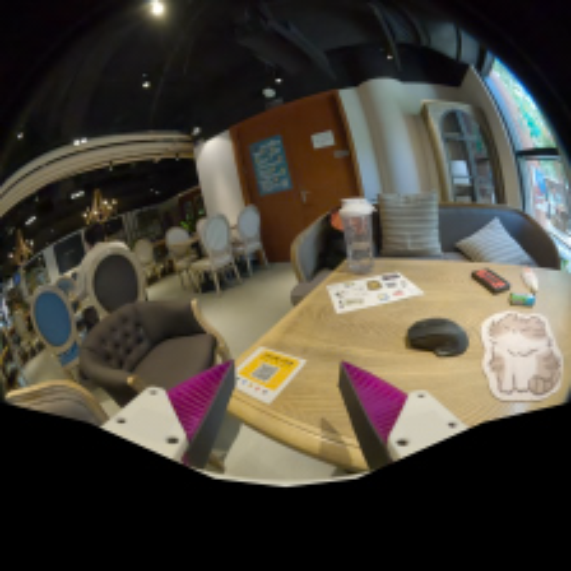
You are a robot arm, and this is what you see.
In the real scene, the printed paper sheet seen at <375, 294> and the wide light wooden desk seen at <383, 332> are separated by 6.2 inches, point to point.
Checking the small yellow-and-white card seen at <268, 375> against the printed paper sheet seen at <375, 294>, the farther from the camera turns out to be the printed paper sheet.
Along the camera's viewing axis, the wide light wooden desk seen at <383, 332> is 14.8 inches out.
The camera sees the grey sofa seen at <452, 228> at a depth of 45.5 inches.
The z-distance from the camera to the pale cup-like container seen at <358, 230> is 23.0 inches.
